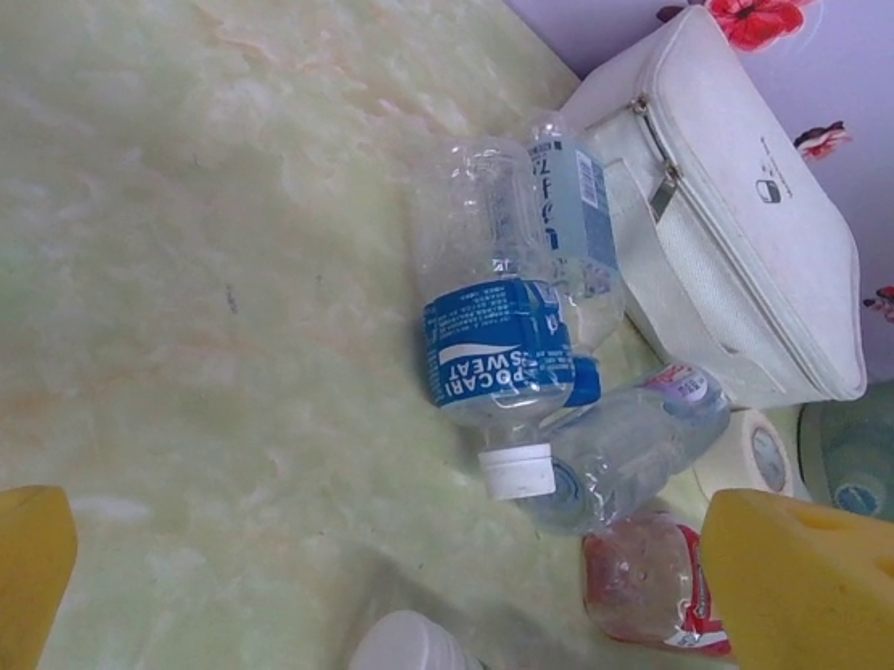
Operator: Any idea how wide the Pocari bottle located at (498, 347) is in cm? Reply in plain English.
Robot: It's about 5.9 cm across.
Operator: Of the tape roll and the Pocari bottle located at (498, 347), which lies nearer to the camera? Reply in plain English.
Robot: The Pocari bottle is nearer the lens.
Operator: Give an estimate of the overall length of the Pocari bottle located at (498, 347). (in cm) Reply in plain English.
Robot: around 15.8 cm
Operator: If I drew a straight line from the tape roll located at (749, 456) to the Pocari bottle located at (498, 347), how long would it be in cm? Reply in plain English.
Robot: Around 25.3 cm.
